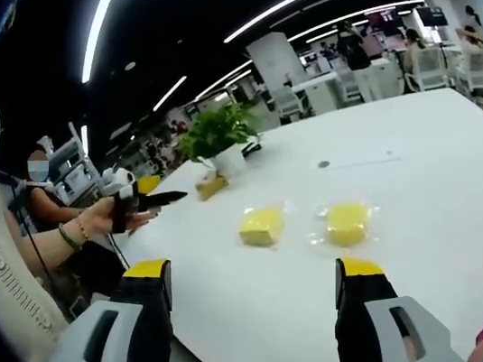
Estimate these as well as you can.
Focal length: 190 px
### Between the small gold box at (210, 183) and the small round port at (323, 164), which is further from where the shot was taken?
The small gold box

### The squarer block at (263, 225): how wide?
0.102 m

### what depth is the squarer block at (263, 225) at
0.414 m

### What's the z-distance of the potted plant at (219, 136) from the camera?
0.782 m

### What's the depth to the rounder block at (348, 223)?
0.298 m

